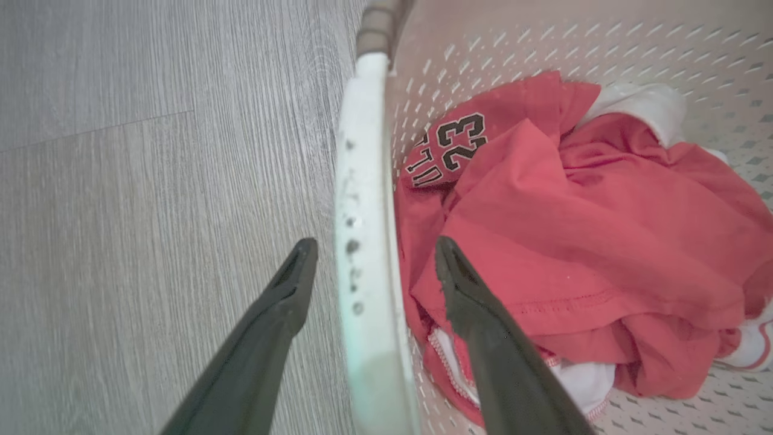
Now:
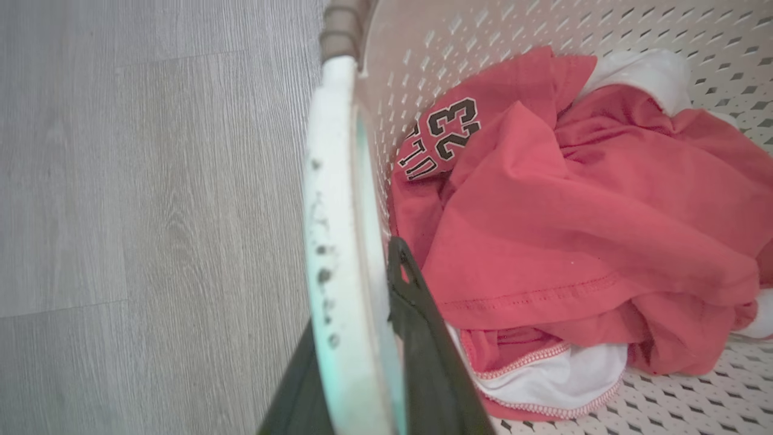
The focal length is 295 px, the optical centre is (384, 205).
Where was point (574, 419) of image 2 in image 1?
out of view
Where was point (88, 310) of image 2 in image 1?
out of view
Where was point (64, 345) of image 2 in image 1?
out of view
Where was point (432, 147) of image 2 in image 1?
moved
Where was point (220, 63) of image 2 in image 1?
[148, 137]
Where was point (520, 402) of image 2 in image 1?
out of view
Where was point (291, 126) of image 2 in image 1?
[273, 247]
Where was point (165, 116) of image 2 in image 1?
[56, 239]
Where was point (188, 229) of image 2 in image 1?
out of view
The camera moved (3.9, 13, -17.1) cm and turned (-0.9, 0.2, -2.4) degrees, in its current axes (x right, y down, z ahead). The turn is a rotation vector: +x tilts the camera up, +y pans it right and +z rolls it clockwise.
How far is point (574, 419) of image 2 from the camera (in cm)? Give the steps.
Match in image 1: out of view, so can't triangulate
Estimated depth ≈ 15.1 cm
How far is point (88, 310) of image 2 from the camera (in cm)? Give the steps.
Match in image 1: out of view, so can't triangulate
Estimated depth ≈ 34.8 cm
